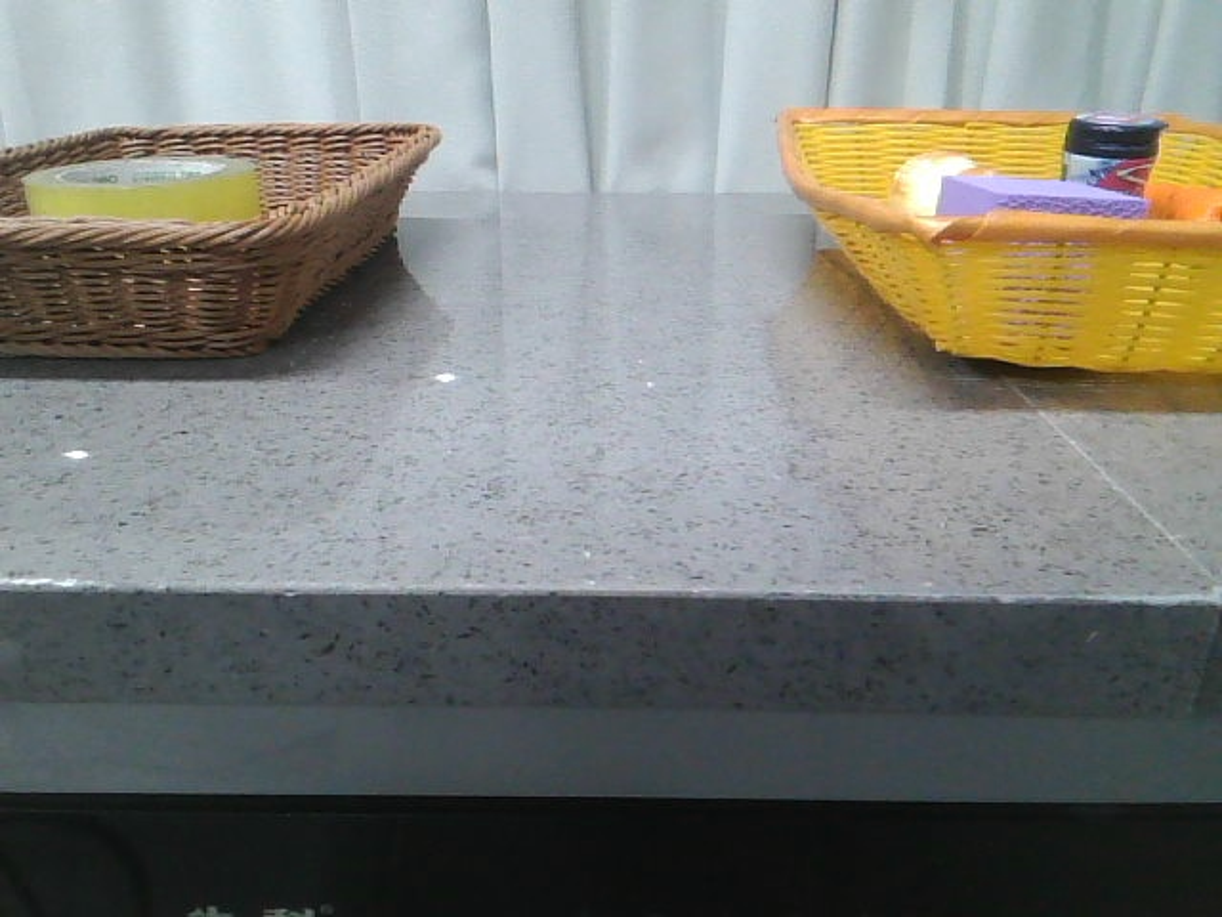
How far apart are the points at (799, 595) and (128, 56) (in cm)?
81.2
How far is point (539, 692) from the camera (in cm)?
26.3
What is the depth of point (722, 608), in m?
0.251
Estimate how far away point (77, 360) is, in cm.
41.0
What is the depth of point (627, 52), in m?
0.789
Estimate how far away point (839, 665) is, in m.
0.257
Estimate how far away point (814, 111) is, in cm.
80.1
